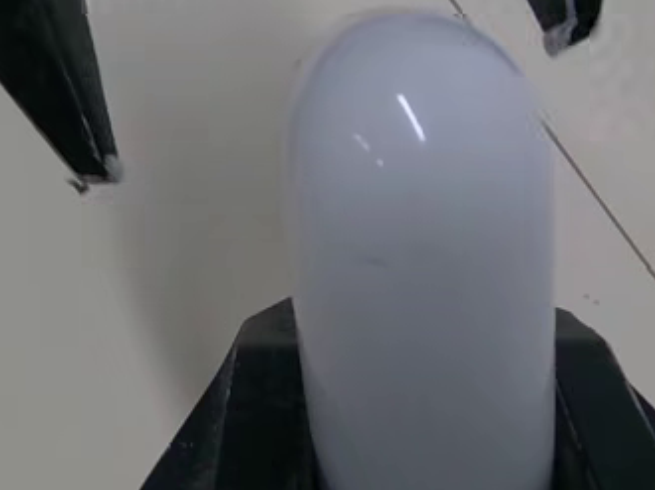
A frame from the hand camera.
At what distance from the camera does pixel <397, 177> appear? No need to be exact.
About 6 centimeters.
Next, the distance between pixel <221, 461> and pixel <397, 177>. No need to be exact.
3 centimeters
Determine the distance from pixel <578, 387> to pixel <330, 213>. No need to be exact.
About 3 centimeters, straight-line.
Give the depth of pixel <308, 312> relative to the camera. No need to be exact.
Estimated at 7 centimeters.
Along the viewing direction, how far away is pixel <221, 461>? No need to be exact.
Its depth is about 6 centimeters.
